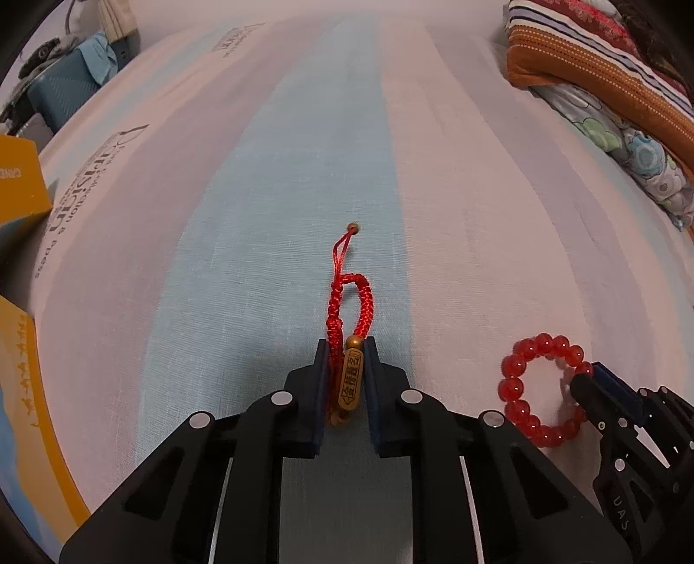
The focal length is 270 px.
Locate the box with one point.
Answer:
(17,182)

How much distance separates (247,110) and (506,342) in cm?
33.1

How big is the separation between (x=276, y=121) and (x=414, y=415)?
275mm

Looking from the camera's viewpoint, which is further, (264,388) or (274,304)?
(274,304)

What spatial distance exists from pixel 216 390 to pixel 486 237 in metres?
0.191

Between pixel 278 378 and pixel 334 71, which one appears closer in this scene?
pixel 278 378

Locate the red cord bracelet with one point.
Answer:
[349, 313]

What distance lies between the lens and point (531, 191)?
204mm

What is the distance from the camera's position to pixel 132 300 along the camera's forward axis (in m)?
0.131

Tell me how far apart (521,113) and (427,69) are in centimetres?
18.9

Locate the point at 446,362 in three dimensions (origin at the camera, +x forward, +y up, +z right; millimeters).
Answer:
(124, -39, 51)

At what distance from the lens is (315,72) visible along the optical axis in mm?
308

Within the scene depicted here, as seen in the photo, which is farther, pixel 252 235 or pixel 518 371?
pixel 252 235

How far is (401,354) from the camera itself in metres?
0.125

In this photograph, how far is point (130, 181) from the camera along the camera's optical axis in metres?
0.187

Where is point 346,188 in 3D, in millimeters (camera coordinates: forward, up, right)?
(181, 69, 1)

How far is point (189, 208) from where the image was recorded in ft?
0.551

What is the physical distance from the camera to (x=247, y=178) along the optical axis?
0.184 m

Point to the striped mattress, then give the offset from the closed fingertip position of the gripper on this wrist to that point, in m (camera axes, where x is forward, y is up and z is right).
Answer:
[303,152], offset (0.071, 0.146, -0.035)

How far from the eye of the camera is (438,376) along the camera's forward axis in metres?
0.121
